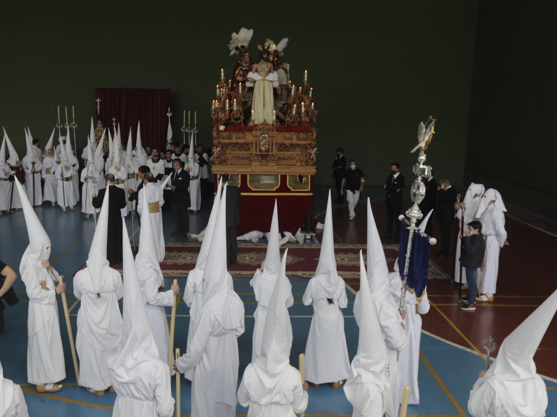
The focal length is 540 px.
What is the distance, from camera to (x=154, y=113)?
758 inches

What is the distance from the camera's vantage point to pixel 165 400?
378cm

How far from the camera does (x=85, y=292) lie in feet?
18.0

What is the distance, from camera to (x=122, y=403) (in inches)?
154

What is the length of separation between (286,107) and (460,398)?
8.55 meters

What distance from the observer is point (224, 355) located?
4928 mm

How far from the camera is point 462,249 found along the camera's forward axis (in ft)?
28.3

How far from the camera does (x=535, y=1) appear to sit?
16345 mm

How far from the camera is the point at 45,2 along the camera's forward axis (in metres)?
19.1

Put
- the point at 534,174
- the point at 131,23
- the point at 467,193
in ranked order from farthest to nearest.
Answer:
the point at 131,23, the point at 534,174, the point at 467,193

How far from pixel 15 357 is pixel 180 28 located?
15.5 m

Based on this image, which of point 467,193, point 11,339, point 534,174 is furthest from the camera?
point 534,174

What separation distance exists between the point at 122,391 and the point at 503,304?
673cm

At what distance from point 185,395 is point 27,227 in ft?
7.95

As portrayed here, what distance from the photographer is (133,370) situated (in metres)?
3.74

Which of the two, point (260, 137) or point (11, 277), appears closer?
point (11, 277)

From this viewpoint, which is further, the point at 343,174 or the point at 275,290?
the point at 343,174

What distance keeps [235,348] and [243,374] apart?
1273mm

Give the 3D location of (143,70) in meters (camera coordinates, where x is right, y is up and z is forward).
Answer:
(-4.92, 5.05, 19.57)

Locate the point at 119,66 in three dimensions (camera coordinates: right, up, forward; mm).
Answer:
(-5806, 5172, 19510)

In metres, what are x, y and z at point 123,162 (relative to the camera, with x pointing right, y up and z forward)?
(-4.29, 1.28, 14.82)

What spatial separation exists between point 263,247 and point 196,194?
4399mm

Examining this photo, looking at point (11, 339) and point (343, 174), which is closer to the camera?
point (11, 339)
